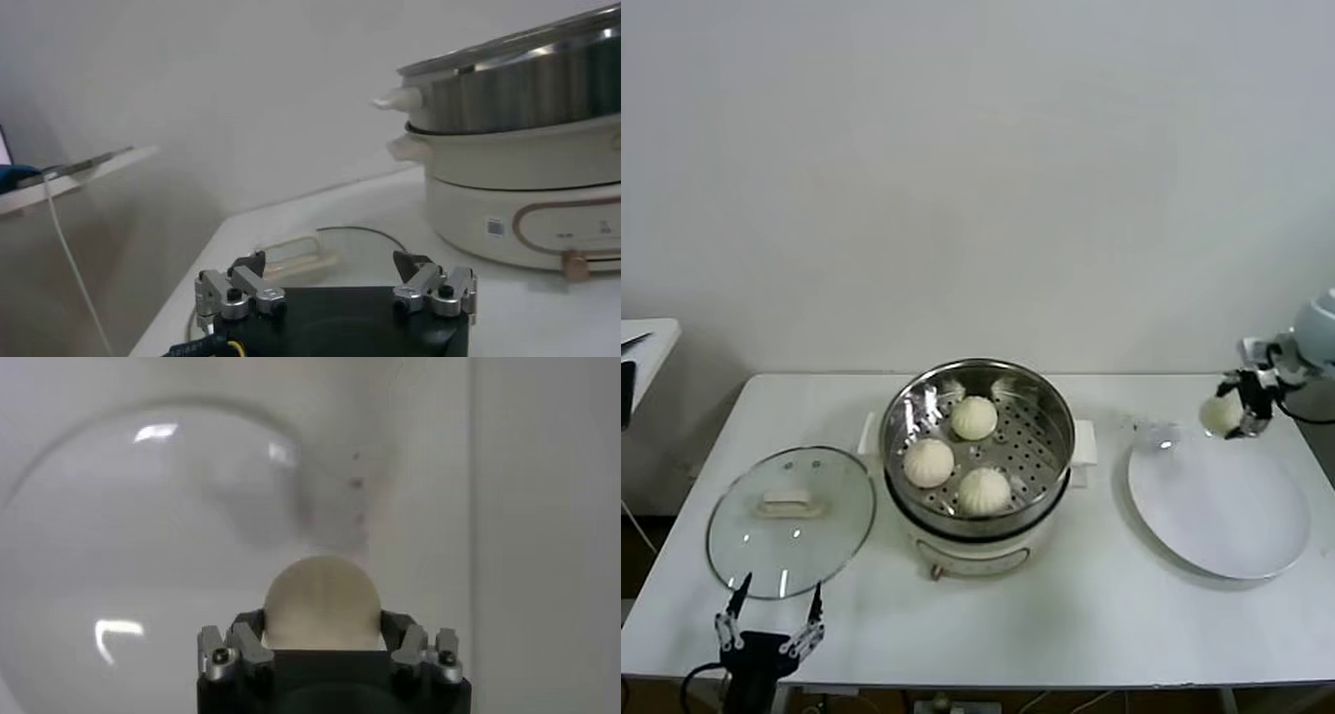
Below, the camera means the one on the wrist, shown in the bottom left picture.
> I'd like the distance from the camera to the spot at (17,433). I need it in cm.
Somewhere near 27.2cm.
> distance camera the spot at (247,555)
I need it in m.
Estimated at 0.317m.
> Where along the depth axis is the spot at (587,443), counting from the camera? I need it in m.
0.297m, roughly.
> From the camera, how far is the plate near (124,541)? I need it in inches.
11.4in or so.
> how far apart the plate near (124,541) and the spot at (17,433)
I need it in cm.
It comes to 11.7cm.
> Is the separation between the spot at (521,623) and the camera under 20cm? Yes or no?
No.
